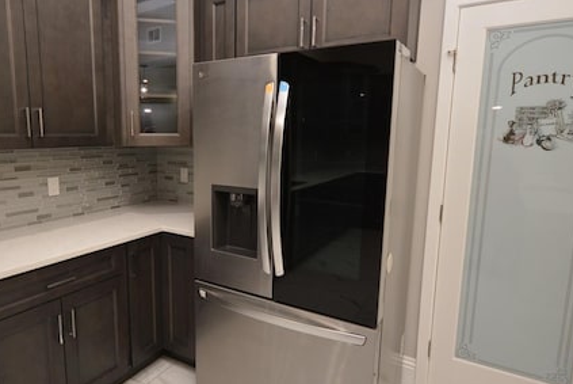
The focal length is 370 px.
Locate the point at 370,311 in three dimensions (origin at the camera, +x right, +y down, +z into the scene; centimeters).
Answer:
(32, 47, 158)

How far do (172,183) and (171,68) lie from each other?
102 cm

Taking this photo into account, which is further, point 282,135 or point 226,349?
point 226,349

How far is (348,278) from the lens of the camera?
5.26 feet

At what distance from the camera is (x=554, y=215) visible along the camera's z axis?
1.99m

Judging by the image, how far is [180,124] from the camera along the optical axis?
218 cm

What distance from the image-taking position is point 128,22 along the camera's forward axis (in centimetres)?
199

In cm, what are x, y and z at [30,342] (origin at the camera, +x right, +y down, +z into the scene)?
(-112, 66, 151)

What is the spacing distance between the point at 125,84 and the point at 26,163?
734 millimetres

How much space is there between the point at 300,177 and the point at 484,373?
157 centimetres

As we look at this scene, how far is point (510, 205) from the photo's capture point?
2062mm

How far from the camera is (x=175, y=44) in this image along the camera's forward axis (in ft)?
6.95

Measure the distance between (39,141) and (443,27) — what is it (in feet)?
6.99

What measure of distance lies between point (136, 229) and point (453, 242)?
175cm

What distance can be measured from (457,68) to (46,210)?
95.8 inches

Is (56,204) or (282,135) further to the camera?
(56,204)

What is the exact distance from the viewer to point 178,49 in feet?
6.96

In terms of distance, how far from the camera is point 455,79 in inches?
80.7

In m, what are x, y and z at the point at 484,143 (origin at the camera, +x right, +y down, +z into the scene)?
(0.98, -0.25, 2.06)

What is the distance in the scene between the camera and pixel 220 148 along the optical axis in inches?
66.8

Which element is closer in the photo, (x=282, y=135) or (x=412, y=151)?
(x=282, y=135)
